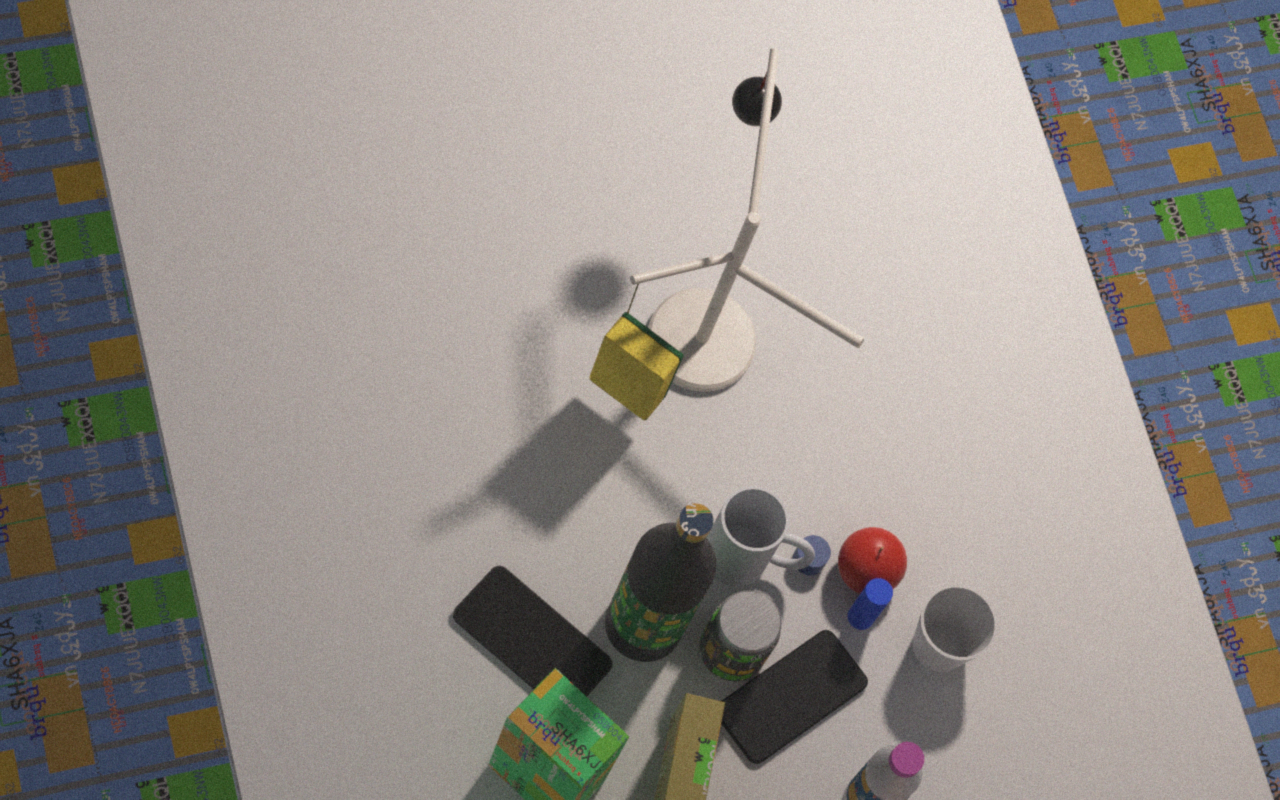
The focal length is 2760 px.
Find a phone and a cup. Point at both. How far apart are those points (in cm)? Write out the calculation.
Phone: at (529, 633), depth ≈ 262.7 cm
Cup: at (954, 628), depth ≈ 269.8 cm
Offset across the image ≈ 41.2 cm
Depth offset = 269.8 - 262.7 = 7.1 cm
Total distance = √(offset across the image² + depth offset²) = √(41.2² + 7.1²) = 41.8 cm
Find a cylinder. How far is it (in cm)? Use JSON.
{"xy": [820, 555], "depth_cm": 268.3}
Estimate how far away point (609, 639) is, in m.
2.643
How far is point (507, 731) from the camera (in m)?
2.456
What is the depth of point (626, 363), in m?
2.606
